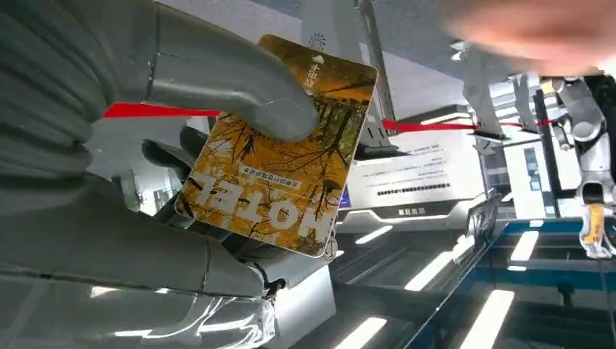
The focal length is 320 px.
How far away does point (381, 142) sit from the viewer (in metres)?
1.286

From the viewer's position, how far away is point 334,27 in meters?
1.245

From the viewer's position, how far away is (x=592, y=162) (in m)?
1.312

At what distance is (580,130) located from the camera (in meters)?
1.319

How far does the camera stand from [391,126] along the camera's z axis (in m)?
1.704

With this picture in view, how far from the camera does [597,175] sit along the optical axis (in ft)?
4.269

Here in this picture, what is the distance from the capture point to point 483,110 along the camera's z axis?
2900 millimetres

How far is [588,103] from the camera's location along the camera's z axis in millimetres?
1312
